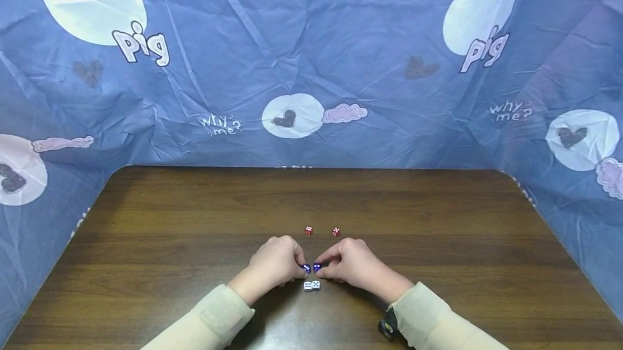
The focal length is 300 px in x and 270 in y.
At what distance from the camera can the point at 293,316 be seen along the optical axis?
19.85 inches

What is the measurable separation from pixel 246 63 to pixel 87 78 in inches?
10.86

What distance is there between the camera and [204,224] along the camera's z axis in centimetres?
62.2

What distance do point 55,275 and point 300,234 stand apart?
1.488 ft

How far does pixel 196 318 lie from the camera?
14.86 inches

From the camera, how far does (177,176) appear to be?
2.377ft

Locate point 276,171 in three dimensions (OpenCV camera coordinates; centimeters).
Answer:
(-9.1, -0.9, 76.5)

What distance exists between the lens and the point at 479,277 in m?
0.57

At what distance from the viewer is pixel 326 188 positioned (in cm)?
72.4

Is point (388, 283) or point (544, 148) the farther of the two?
point (544, 148)

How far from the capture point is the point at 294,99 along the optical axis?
55.8 cm

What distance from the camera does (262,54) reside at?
0.47 meters

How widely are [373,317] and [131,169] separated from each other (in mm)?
651

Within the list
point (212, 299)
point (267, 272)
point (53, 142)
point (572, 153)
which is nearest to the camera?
point (212, 299)

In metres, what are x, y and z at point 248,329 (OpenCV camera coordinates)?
(-0.102, 0.280, 0.486)

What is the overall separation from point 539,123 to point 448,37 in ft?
1.12

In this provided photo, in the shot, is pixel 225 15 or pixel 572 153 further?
pixel 572 153

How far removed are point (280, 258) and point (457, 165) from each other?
0.55 m

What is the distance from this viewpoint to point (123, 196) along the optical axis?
656 millimetres

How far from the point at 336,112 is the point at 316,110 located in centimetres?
4.4

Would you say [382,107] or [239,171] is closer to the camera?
[382,107]

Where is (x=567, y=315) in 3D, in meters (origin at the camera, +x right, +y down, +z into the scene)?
(0.438, 0.268, 0.536)

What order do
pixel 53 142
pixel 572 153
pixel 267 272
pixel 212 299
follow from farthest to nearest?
pixel 572 153
pixel 53 142
pixel 267 272
pixel 212 299
